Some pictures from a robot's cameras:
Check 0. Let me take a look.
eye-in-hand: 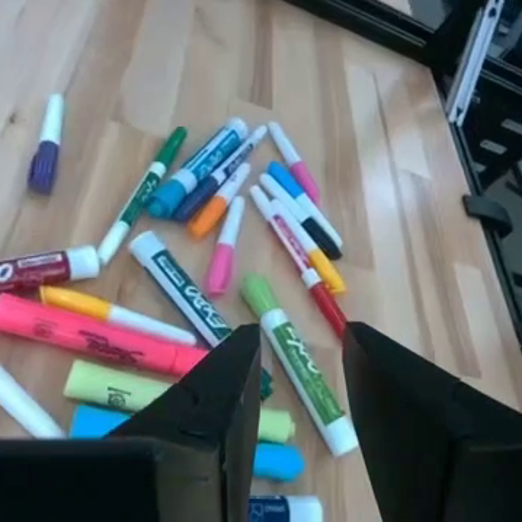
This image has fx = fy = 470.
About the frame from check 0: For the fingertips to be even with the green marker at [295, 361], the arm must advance 151 millimetres.
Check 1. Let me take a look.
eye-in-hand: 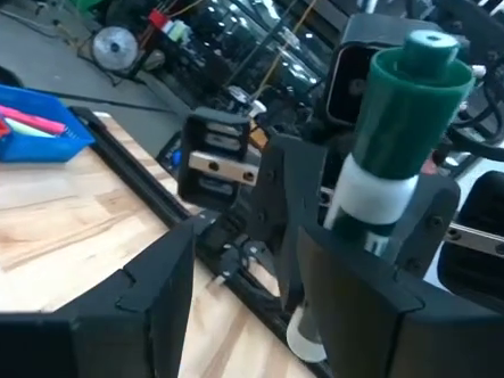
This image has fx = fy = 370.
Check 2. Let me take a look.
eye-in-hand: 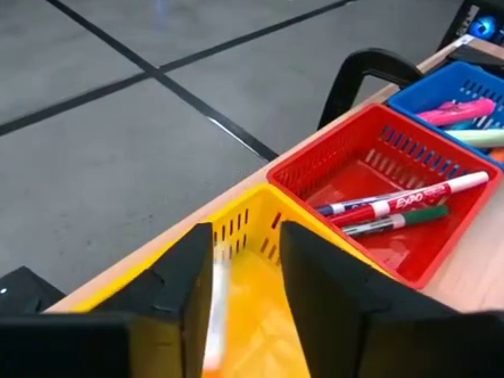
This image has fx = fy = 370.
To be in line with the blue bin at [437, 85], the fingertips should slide 219 millimetres to the right.
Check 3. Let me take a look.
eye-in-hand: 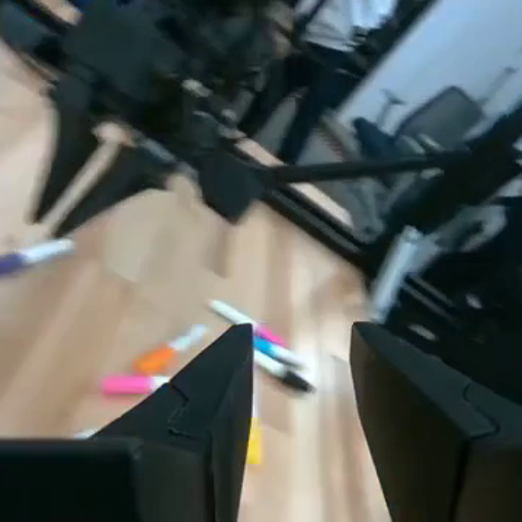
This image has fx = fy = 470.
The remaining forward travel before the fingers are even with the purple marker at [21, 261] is 223 millimetres.
